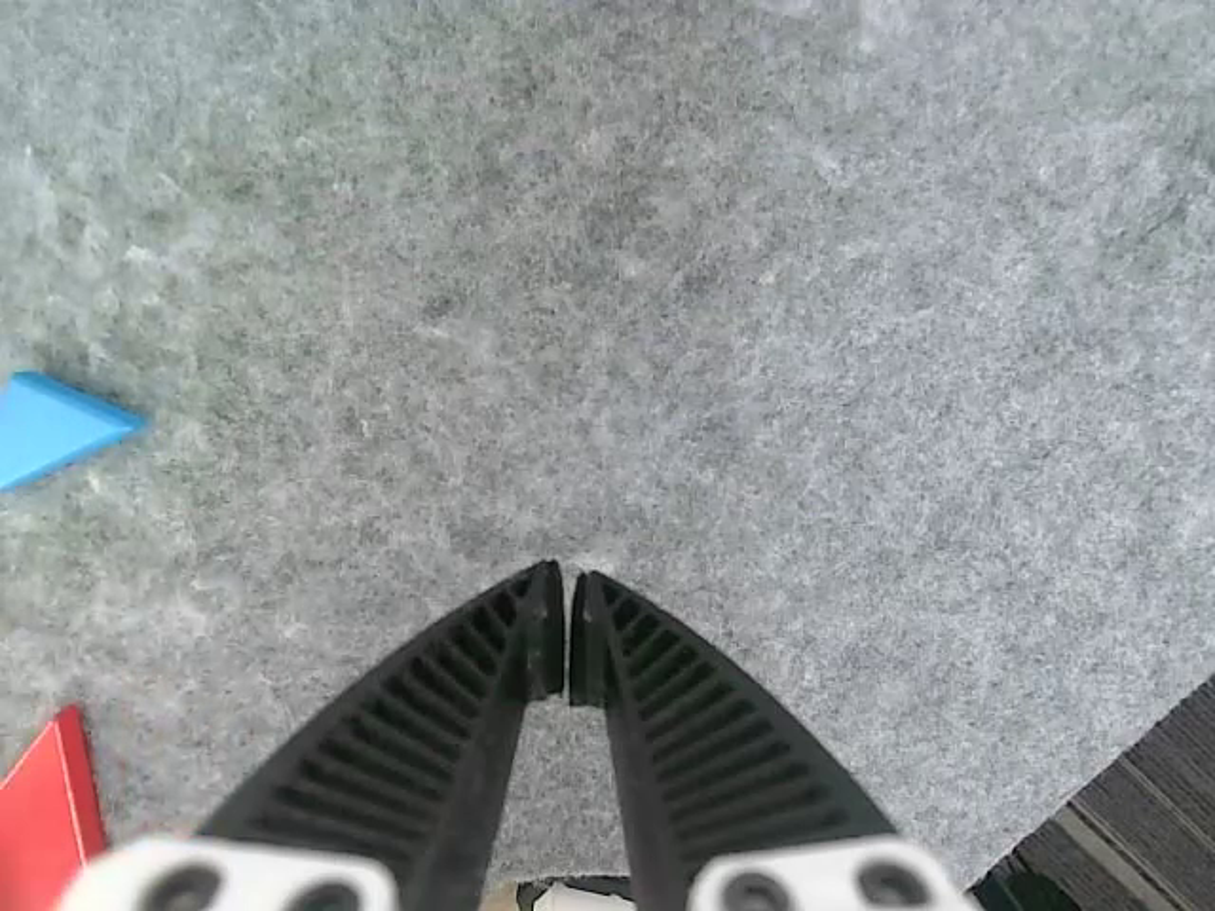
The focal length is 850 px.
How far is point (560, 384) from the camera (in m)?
0.22
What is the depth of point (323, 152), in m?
0.21
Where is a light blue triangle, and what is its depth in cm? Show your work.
Pixel: (48, 427)
Edge pixels: (36, 372), (75, 460)
Size in pixels = √((75 - 36)² + (460 - 372)²) = 96 px
Real size ≈ 2.4 cm
Depth = focal length × real size / size in pixels = 850 × 2.4 / 96 = 21.2 cm
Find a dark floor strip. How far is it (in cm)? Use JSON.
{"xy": [1140, 818], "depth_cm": 96.3}
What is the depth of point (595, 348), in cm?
21.6
